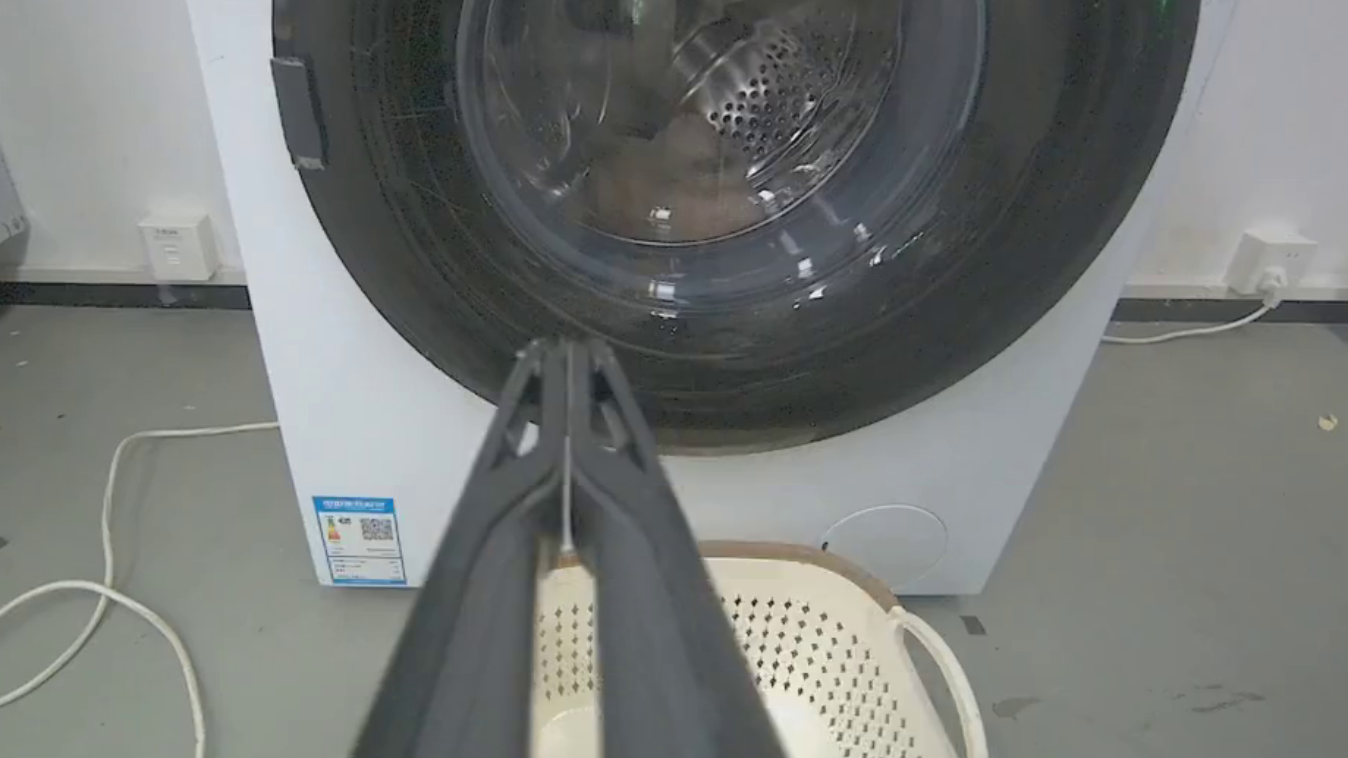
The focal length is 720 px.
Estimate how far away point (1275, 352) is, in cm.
105.1
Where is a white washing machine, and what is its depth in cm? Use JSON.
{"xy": [701, 81], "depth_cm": 46.5}
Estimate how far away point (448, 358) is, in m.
0.48
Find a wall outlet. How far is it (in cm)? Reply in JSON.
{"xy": [1275, 249], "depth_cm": 103.6}
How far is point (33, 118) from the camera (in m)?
1.00
